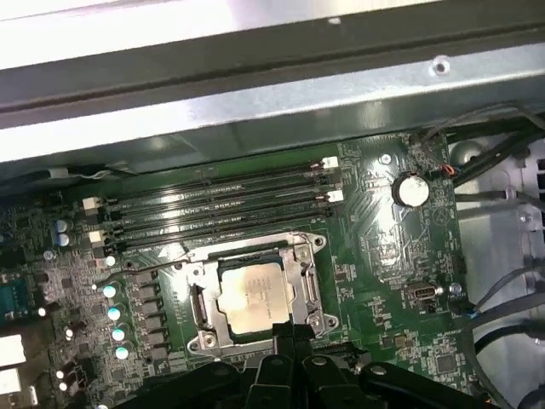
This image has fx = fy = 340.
In camera coordinates, the cpu at (250, 295) has a depth of 21.9 cm.
distance from the spot at (378, 181) to the green motherboard at (375, 221) is roughly 2.7 cm
The distance from the camera to the green motherboard at (375, 221) is 22.8 cm.
Seen from the camera, the spot at (214, 270) lies at a depth of 21.8 cm.
Comparing the spot at (152, 169) and the spot at (256, 27), the more distant object is the spot at (152, 169).
Looking through the camera, the spot at (378, 181) is about 22.6 cm away.
For the spot at (115, 71) versus the spot at (53, 235), the deeper object is the spot at (53, 235).
Seen from the camera, the spot at (405, 328) lies at a depth of 23.2 cm.
